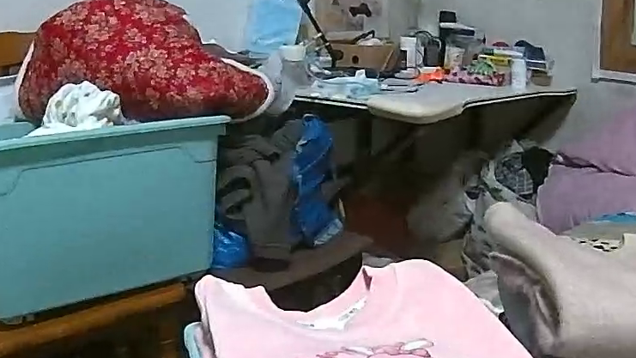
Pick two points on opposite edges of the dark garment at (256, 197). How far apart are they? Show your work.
Physical size ≈ 23.7 cm
Edge pixels: (252, 255), (261, 135)
Apparent size = √((261 - 252)² + (255 - 135)²) = 120 px
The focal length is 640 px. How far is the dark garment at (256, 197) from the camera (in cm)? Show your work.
Depth = focal length × physical size / apparent size = 640 × 23.7 / 120 = 126.4 cm
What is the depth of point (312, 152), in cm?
129.5
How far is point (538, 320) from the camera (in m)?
0.450
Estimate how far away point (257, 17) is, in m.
1.659
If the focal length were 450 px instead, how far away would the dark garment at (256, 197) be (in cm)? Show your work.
Depth = focal length × physical size / apparent size = 450 × 23.7 / 120 = 88.9 cm
